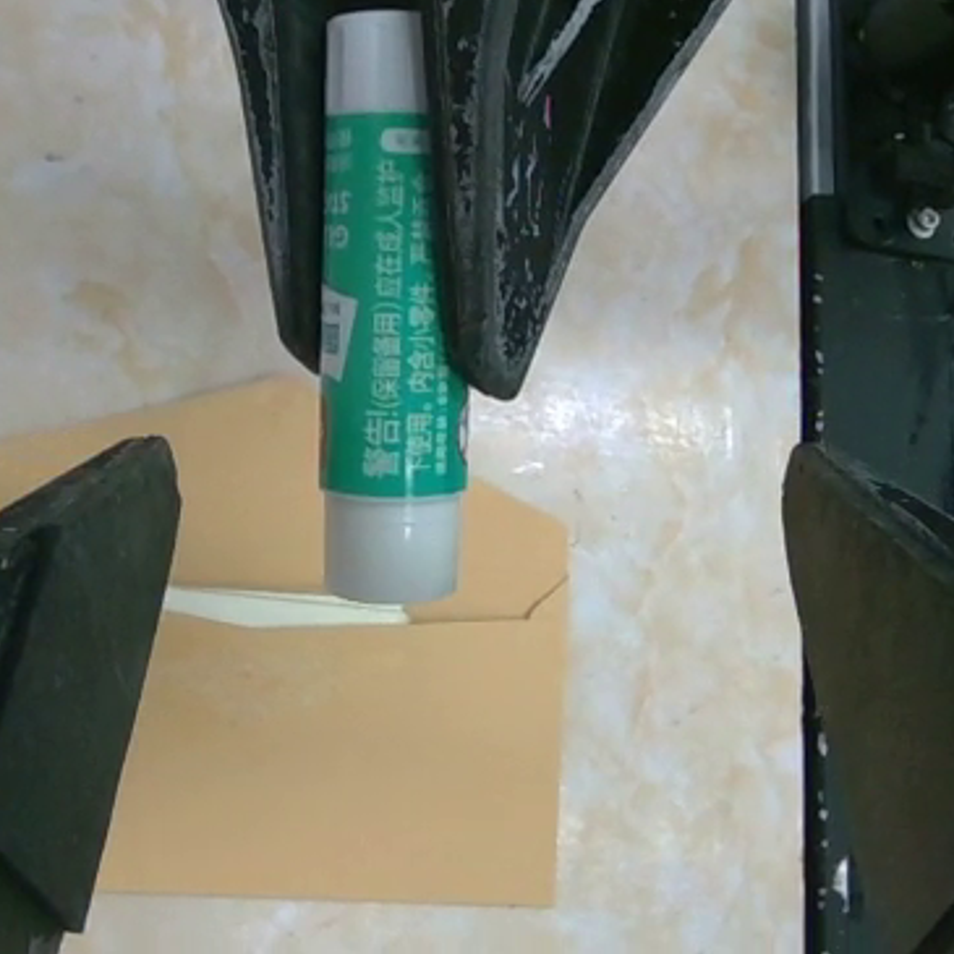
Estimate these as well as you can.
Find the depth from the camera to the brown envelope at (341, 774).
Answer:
around 37.2 cm
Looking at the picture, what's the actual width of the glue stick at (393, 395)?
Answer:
around 1.4 cm
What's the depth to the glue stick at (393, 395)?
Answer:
around 13.4 cm
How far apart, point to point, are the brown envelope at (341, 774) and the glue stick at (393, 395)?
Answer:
around 27.8 cm
